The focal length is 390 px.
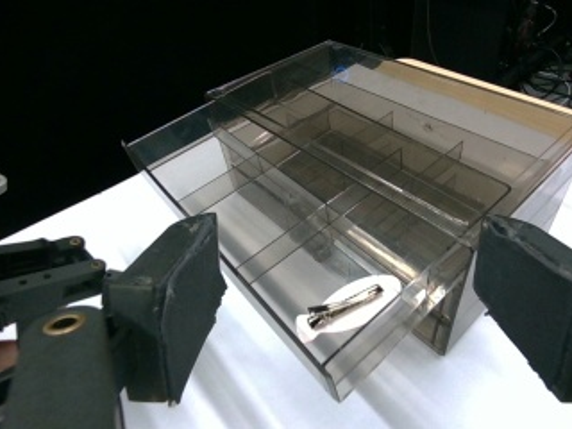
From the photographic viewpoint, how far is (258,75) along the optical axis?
0.321 meters

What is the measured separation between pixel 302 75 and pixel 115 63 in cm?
36.0

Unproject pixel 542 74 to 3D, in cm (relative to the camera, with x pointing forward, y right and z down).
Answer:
(153.5, 107.3, -58.7)

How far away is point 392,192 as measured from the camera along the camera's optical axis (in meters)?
0.194

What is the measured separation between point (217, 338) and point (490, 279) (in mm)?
214

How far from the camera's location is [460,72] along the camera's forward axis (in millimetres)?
1403

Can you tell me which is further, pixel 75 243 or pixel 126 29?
pixel 126 29

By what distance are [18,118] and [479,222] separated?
22.51 inches

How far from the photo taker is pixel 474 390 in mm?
214

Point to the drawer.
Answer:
(277, 269)

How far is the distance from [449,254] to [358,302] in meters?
0.048

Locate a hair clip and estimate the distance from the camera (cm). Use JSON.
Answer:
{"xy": [345, 306], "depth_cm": 18.4}

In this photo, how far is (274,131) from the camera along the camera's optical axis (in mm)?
252

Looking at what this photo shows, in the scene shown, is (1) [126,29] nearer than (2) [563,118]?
No

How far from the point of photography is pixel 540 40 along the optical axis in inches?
62.19

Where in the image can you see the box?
[438, 152]

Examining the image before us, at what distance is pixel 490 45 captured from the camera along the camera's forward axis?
133.7 cm

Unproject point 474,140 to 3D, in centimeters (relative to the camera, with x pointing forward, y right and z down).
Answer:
(28.0, 14.2, -5.6)

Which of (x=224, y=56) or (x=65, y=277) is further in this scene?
(x=224, y=56)

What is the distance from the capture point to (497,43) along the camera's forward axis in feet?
4.361
